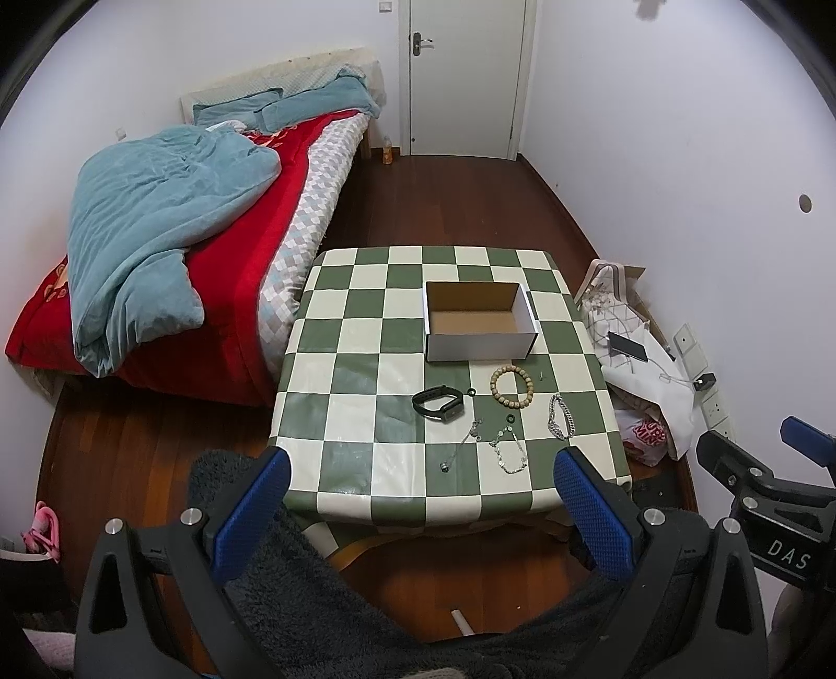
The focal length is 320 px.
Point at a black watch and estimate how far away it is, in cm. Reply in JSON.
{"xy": [451, 409], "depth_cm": 46.3}
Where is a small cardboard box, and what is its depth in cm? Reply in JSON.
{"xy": [471, 322], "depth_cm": 58.7}
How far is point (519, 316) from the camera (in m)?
0.560
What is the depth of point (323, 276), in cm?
65.8
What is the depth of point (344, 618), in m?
0.261
